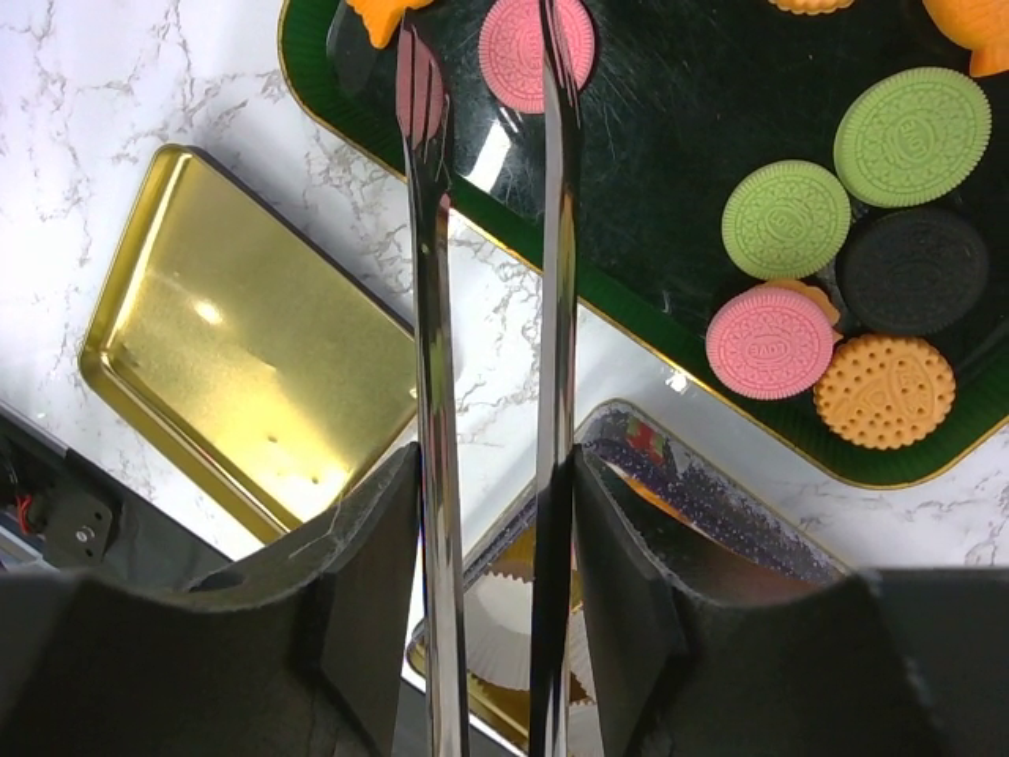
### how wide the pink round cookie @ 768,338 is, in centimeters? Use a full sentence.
The width across the pink round cookie @ 768,338 works out to 4.4 cm.

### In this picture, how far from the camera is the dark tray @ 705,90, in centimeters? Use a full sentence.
Relative to the camera, the dark tray @ 705,90 sits at a depth of 22.8 cm.

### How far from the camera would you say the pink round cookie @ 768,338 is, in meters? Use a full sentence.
The distance from the camera to the pink round cookie @ 768,338 is 0.230 m.

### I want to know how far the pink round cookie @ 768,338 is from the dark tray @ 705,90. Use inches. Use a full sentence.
The straight-line distance between the pink round cookie @ 768,338 and the dark tray @ 705,90 is 3.7 in.

